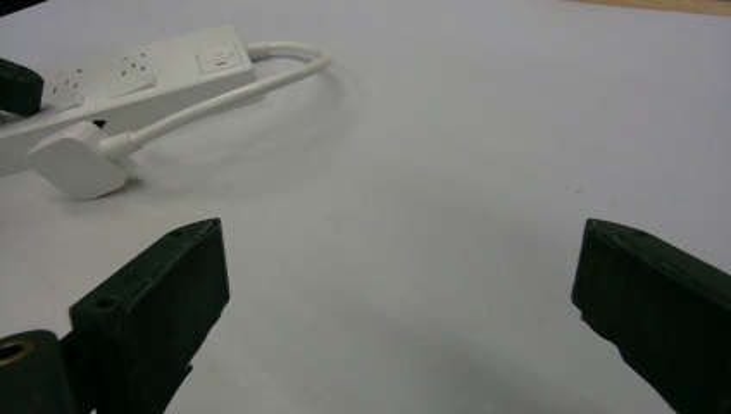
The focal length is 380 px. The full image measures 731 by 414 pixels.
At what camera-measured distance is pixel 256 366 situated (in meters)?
0.135

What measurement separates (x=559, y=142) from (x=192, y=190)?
0.200 m

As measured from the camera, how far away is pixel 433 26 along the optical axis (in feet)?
1.025

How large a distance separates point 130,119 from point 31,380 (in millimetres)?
224

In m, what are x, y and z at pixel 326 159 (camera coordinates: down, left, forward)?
(-0.026, 0.021, 0.209)

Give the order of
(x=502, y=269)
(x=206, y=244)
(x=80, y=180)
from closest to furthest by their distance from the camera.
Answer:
(x=206, y=244), (x=502, y=269), (x=80, y=180)

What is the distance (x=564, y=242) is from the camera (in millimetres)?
158

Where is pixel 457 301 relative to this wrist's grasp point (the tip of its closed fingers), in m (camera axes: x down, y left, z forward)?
(0.030, -0.027, 0.032)

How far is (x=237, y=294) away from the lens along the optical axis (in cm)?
15.6

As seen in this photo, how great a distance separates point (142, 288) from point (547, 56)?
0.288m

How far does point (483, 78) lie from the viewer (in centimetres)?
25.1

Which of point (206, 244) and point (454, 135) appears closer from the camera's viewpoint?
point (206, 244)

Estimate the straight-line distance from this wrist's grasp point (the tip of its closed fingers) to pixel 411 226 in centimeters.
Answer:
6.1

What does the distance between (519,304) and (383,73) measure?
18.8cm

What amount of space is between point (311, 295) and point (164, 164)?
0.133 metres

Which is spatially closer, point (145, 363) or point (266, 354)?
point (145, 363)

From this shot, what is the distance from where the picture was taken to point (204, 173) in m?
0.211

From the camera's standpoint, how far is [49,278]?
0.170m

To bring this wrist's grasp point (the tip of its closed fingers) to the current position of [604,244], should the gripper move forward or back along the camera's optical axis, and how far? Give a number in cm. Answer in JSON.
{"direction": "back", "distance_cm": 3.9}

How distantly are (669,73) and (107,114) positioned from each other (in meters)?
0.351

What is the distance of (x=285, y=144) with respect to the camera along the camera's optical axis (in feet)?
0.729

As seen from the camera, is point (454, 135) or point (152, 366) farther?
point (454, 135)

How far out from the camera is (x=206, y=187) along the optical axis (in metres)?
0.203

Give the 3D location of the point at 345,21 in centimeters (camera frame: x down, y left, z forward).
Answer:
(-16.7, 1.7, 33.7)

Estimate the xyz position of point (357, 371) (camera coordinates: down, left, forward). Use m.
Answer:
(0.057, 0.002, 0.130)

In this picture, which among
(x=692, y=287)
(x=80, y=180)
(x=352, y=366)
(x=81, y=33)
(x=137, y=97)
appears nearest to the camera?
(x=692, y=287)

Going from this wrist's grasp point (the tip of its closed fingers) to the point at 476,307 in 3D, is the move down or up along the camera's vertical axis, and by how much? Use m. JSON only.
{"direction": "down", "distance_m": 0.032}
